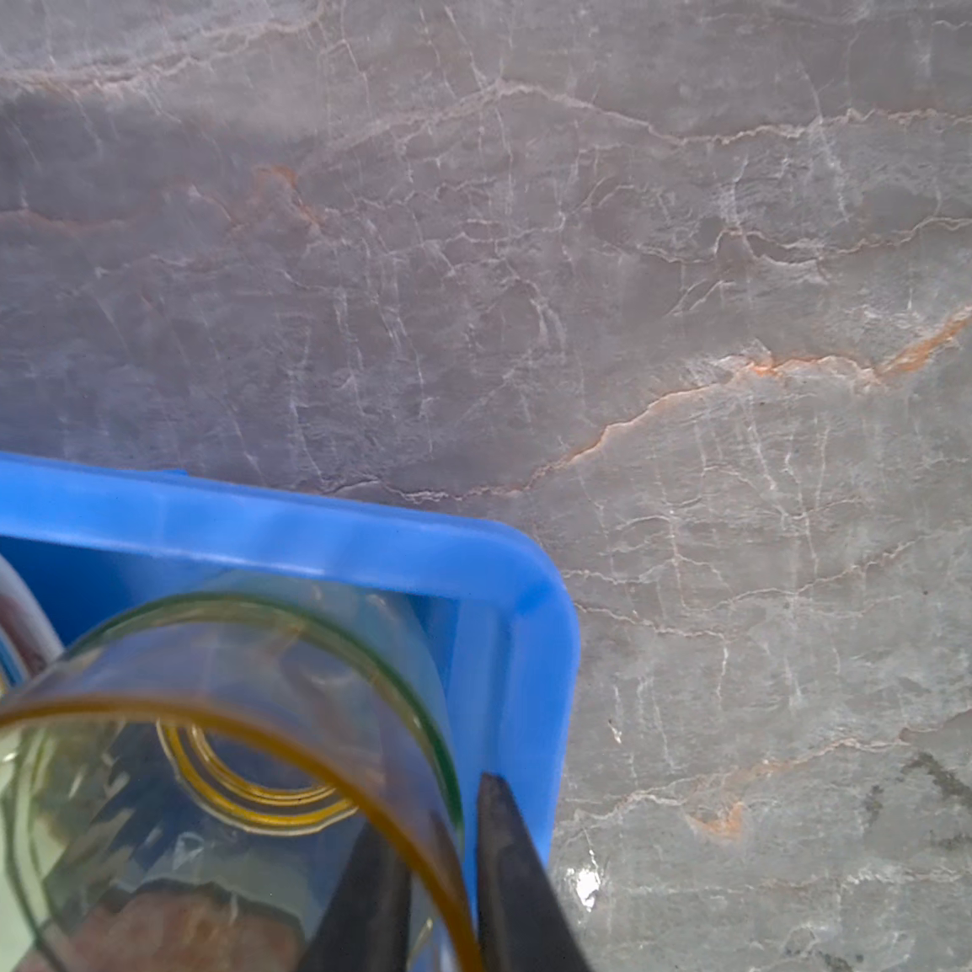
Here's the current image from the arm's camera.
The blue plastic bin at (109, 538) lies ahead of the gripper tips, along the gripper axis, by two centimetres.
In the camera picture, the vertical way to aim at the blue plastic bin is up.
I need to move sideways to line up with the blue plastic bin, and the move is six centimetres left.
